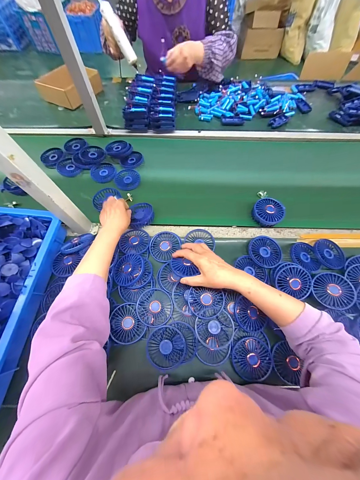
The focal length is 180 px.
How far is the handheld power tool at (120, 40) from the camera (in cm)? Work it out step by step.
Edge pixels: (99, 0), (138, 72)
Actual size across the view ≈ 29.9 cm
Size in pixels = √((138 − 99)² + (72 − 0)²) = 82 px
Depth = focal length × actual size / size in pixels = 180 × 29.9 / 82 = 65.6 cm
